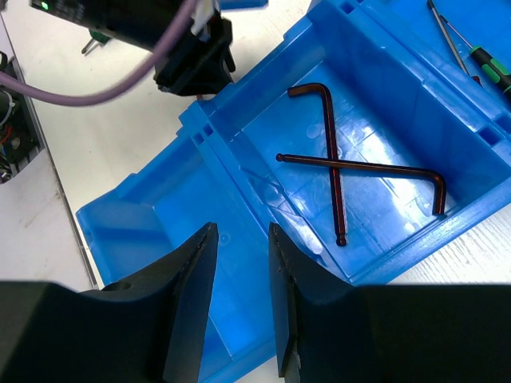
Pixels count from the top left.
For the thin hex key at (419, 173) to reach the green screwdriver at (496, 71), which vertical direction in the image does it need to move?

up

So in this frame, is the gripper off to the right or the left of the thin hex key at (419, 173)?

left

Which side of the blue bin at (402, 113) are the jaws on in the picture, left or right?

left

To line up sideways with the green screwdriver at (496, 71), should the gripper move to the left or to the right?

right

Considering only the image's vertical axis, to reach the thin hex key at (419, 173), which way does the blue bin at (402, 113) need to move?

down

